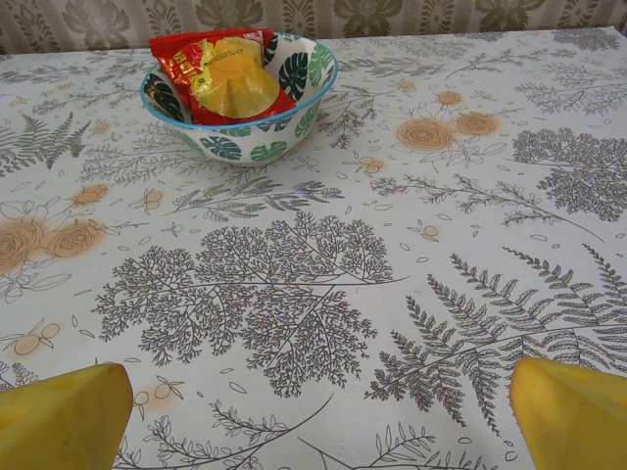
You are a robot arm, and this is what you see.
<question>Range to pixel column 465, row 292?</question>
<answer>19.2 centimeters</answer>
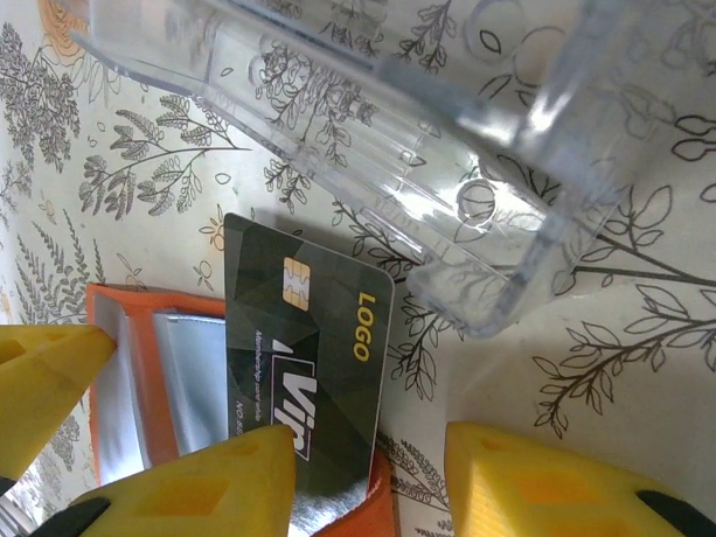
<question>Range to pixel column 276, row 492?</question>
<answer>7.7 centimeters</answer>
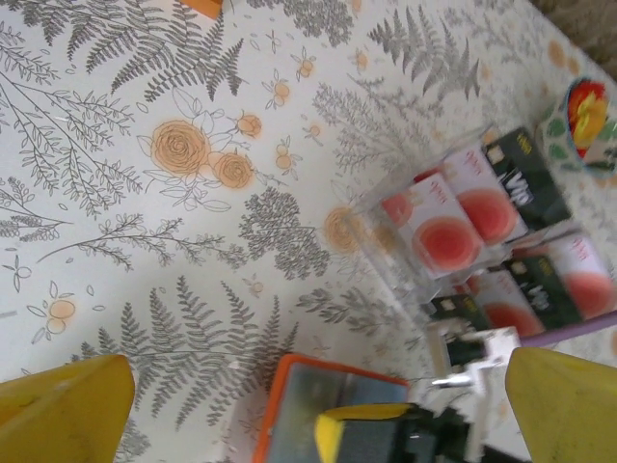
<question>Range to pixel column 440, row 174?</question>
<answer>28.8 centimeters</answer>
